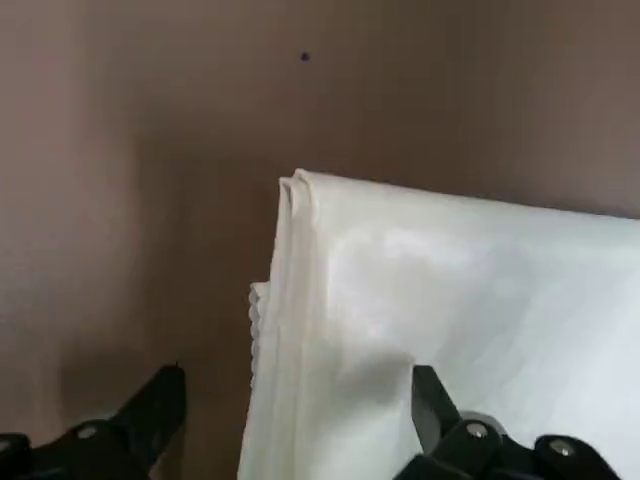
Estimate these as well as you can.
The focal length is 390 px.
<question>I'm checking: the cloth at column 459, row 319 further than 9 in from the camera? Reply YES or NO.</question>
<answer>NO</answer>
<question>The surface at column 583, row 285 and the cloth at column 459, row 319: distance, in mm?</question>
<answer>About 73 mm.</answer>
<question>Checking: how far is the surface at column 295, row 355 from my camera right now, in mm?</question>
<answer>Roughly 139 mm.</answer>
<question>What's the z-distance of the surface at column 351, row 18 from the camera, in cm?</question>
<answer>Close to 15.7 cm.</answer>
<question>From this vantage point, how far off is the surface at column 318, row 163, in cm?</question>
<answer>15.7 cm or so.</answer>
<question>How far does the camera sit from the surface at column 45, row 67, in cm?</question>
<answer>The depth is 11.9 cm.</answer>
